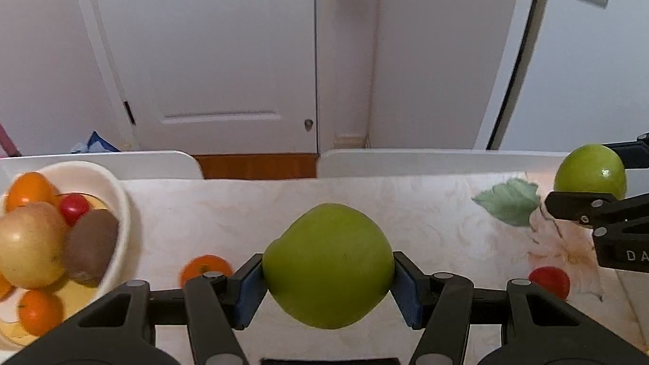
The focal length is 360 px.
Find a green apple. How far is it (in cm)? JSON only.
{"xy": [330, 268], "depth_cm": 11.8}
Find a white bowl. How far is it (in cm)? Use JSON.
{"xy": [86, 178], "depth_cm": 27.9}
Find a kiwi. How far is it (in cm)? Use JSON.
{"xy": [89, 242], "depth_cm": 21.4}
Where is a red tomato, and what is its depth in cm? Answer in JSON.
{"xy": [552, 279], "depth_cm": 21.8}
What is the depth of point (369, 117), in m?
1.314
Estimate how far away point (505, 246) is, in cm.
26.7
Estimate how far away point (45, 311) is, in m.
0.181
